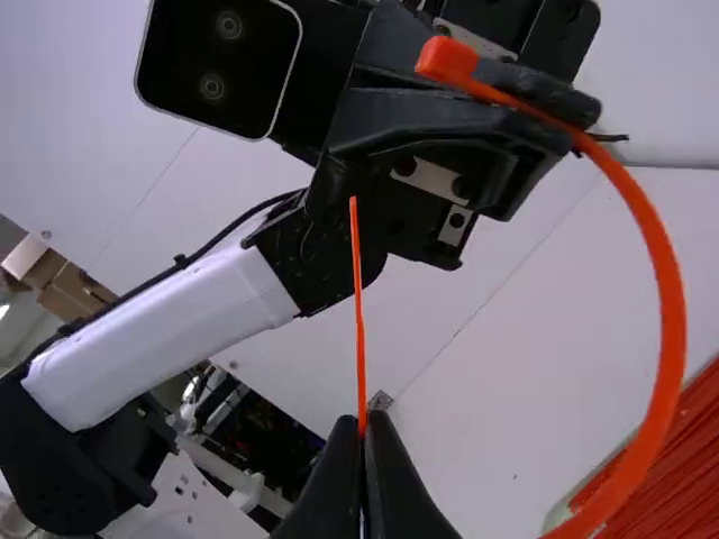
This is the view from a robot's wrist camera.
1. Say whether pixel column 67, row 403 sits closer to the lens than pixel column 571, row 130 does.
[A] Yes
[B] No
[B] No
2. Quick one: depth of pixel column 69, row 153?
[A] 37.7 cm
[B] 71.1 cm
[B] 71.1 cm
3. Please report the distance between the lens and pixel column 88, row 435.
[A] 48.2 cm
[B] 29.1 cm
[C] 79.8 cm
[B] 29.1 cm
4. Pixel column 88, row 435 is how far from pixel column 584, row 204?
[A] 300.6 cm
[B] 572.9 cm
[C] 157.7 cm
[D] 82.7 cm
[D] 82.7 cm
